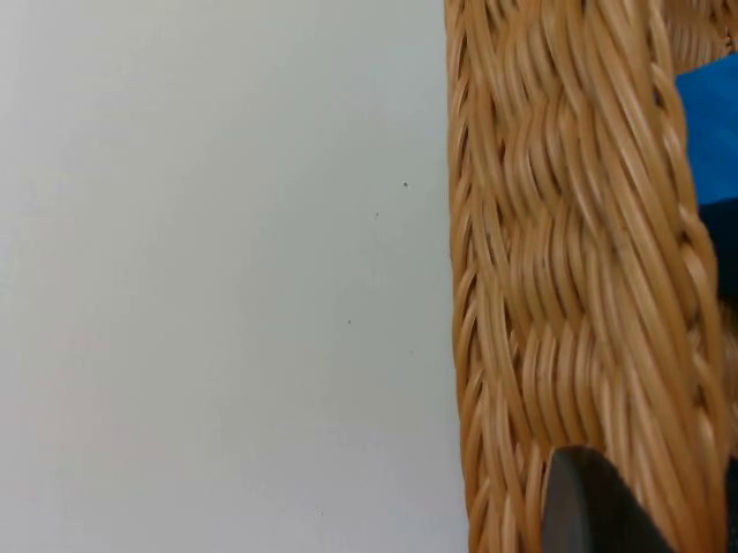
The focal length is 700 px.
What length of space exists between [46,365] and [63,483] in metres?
0.042

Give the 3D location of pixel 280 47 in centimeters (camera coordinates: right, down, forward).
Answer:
(-4.2, -11.0, 32.3)

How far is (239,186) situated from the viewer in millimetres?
302

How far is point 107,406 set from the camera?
0.265m

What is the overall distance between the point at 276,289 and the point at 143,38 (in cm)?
11.8

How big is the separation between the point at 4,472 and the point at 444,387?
0.591 ft

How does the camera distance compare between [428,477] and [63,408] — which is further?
[428,477]

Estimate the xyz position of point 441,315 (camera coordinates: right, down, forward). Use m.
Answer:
(0.032, 0.012, 0.332)

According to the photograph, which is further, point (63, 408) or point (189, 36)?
point (189, 36)

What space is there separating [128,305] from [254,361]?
2.11 inches

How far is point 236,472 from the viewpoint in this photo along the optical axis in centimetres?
28.0

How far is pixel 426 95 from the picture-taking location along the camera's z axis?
35.2 cm

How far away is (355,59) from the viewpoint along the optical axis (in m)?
0.338

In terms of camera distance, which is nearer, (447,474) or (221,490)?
(221,490)

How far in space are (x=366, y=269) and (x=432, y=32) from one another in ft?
0.433

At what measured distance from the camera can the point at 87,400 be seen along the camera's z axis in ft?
0.859

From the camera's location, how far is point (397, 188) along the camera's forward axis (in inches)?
13.19

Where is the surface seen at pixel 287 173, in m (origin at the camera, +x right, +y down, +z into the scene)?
(-0.038, -0.051, 0.313)

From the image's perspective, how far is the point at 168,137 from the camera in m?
0.293

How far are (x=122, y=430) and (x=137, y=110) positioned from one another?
0.128 m

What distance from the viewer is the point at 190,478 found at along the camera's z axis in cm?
27.2
